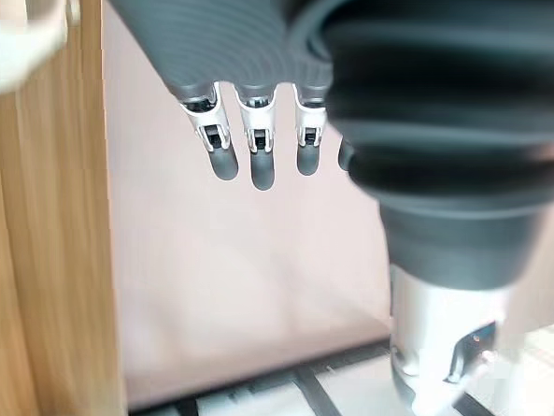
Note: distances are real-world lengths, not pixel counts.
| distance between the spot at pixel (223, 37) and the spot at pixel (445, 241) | 7 cm. |
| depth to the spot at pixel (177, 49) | 8 cm. |
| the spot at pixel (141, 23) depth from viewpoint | 7 cm. |
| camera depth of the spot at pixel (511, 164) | 4 cm. |
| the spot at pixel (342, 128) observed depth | 6 cm. |
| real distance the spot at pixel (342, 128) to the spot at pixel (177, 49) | 5 cm. |
